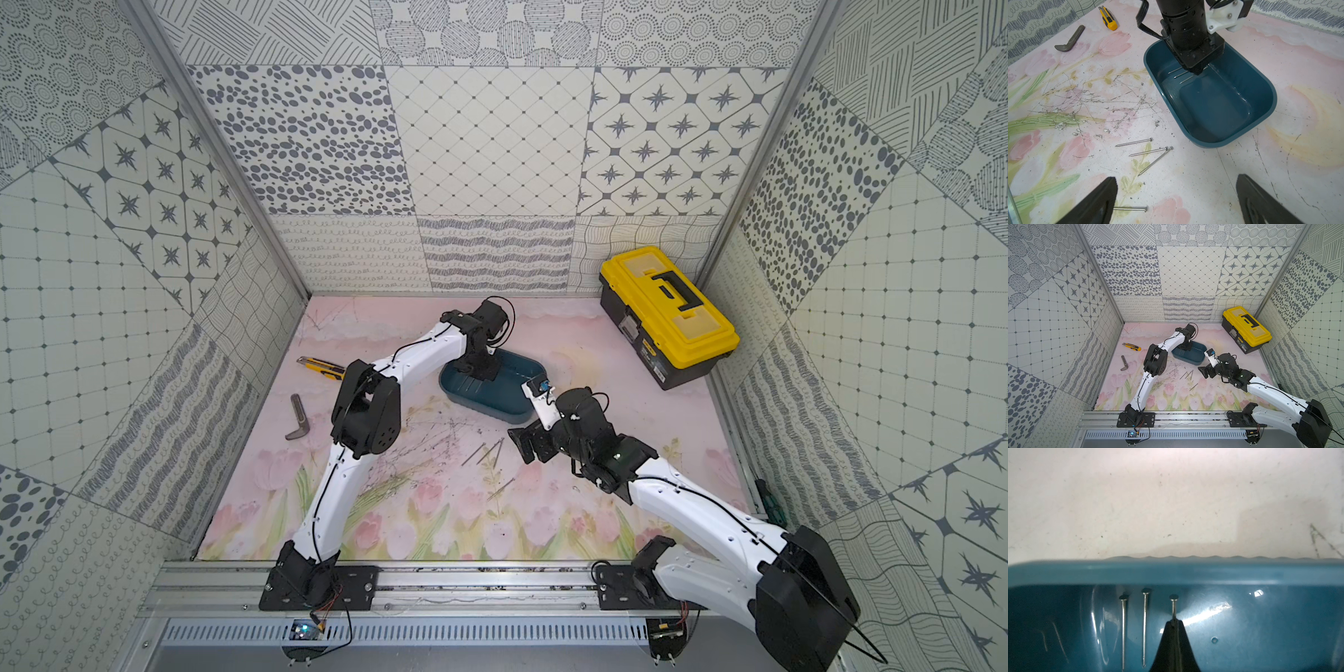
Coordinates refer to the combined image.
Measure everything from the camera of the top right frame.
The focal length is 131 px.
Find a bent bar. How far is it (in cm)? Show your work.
Position in the image: (1069, 40)
Endpoints: (1059, 50), (1082, 31)
Size in the image = sqrt((1082 - 1059)^2 + (50 - 31)^2) = 30 px
Real size ≈ 10.3 cm
Distance from the camera = focal length * real size / size in the image = 131 * 10.3 / 30 = 45.0 cm
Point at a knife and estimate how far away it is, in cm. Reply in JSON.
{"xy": [1108, 18], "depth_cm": 45.3}
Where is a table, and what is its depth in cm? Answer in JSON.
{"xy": [1223, 175], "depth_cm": 22.2}
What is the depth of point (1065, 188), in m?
0.24
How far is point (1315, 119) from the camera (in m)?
0.25
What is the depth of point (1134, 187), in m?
0.23
